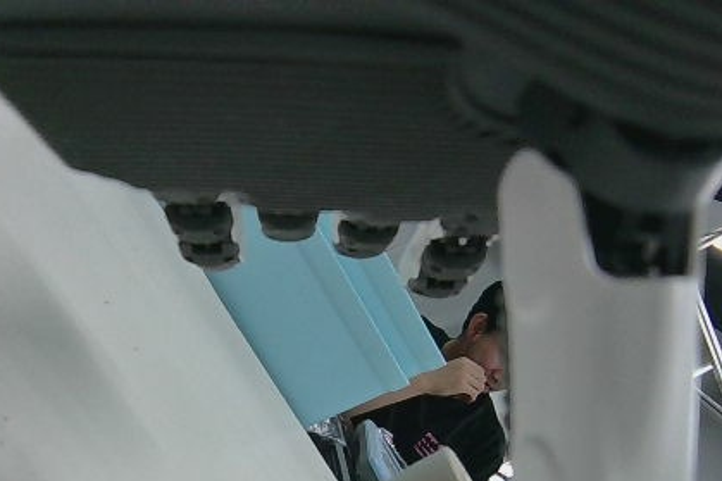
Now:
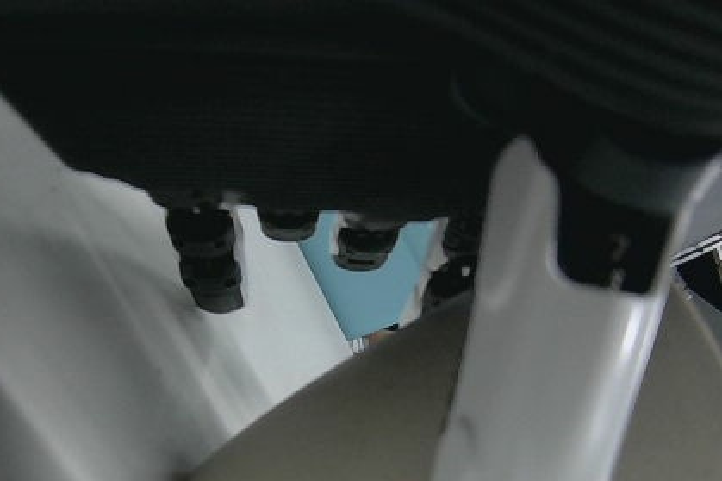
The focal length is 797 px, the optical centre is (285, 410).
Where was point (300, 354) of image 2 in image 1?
[245, 470]
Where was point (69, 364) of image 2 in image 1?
out of view
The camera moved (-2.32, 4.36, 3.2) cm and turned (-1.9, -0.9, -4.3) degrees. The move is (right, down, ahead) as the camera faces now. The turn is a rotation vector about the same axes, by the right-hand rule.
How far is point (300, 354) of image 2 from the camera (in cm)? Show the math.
In image 1: (245, 470)
Lens distortion: small
Without the rotation = (245, 470) rotated by (1.9, 0.9, 4.3) degrees = (254, 441)
Disparity in y = 441 - 354 = 87 px
Pixels from centre = 441 - 410 = 31 px
Depth = (focal length × move down - pixels from centre × move ahead) / disparity = (797 × 4.36 - 31 × 3.2) / 87 = (3474.92 - 99.2) / 87 = 3375.72 / 87 = 38.8 cm
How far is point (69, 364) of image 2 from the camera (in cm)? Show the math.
In image 1: out of view, so can't triangulate
Estimated depth ≈ 15.6 cm
